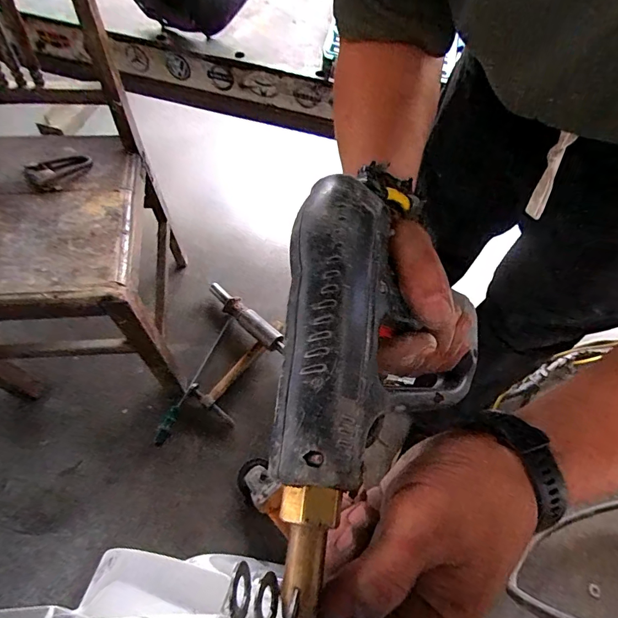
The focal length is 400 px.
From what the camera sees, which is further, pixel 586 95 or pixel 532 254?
pixel 532 254

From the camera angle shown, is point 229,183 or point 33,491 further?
point 229,183

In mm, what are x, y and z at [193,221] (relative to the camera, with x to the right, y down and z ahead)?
(-362, -269, 1255)

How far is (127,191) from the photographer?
2.435 ft

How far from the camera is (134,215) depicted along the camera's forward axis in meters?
0.74

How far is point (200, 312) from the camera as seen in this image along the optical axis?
115.1 cm

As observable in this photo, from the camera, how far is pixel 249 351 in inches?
41.25

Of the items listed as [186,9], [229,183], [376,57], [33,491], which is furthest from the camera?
[229,183]

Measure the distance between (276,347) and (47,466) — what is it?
0.60 metres

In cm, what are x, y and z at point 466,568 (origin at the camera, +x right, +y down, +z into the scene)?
(6.8, 11.2, 16.7)

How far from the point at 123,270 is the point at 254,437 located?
50.1 centimetres

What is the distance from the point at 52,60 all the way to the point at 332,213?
1.02 m

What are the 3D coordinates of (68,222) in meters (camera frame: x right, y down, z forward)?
(-0.422, -0.149, 0.702)

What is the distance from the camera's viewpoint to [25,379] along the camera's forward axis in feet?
2.90

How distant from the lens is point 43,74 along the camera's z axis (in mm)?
686

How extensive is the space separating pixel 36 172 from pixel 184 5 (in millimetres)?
419

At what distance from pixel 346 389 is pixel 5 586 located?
1025mm

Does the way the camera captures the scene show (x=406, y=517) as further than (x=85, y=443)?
No

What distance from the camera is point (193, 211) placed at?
1.27 meters

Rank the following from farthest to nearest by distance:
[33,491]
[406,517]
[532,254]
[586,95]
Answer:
1. [33,491]
2. [532,254]
3. [586,95]
4. [406,517]

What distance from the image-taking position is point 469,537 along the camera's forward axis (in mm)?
171

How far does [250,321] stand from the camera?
105.6 cm

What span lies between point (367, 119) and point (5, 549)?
3.542ft
